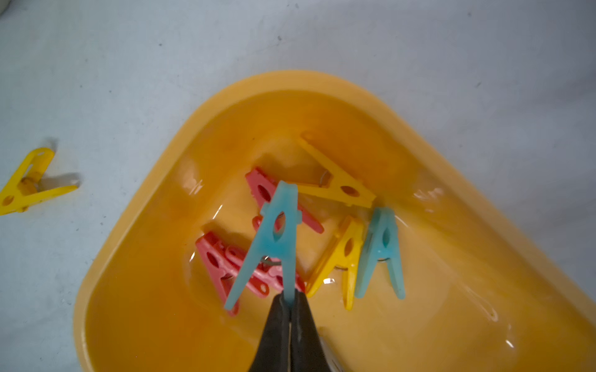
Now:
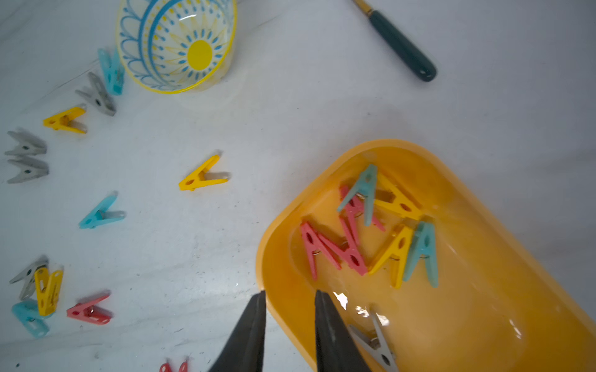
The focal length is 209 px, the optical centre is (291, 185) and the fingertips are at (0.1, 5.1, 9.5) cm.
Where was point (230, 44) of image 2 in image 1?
out of view
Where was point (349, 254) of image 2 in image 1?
[273, 275]
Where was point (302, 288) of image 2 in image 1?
[217, 329]
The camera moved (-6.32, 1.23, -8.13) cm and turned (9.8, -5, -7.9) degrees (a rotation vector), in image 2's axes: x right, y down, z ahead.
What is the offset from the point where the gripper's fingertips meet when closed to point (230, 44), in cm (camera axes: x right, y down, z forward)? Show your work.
Same point in image 1: out of view, so can't triangulate
Depth ≈ 20.0 cm
Right of the camera ≈ -5.9 cm
Down from the camera ≈ -12.6 cm
From the fingertips = (right, down, depth) − fingertips = (-5.9, -12.6, 20.0) − (0.1, 5.1, 9.5) = (-6.0, -17.7, 10.5) cm
Would the fingertips close on that exact spot? no
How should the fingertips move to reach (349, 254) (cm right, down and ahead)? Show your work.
Same point in image 1: (273, 275)
Lens distortion: small
With the camera's turn undone = (273, 275) rotated by (-9.8, 5, 7.9) degrees = (275, 318)
Disparity in x = 275 − 349 = -74 px
Pixels from centre = 275 − 291 = -16 px
Depth = (focal length × move right − pixels from centre × move ahead) / disparity = (209 × (-6.32) − (-16) × (-8.13)) / (-74) = (-1320.88 − 130.08) / (-74) = -1450.96 / (-74) = 19.6 cm
Right of the camera ≈ 5.4 cm
Down from the camera ≈ 6.0 cm
From the fingertips = (right, down, depth) − fingertips = (5.4, 6.0, 19.6) − (0.1, 5.1, 9.5) = (5.3, 0.9, 10.1) cm
Would the fingertips close on that exact spot? no
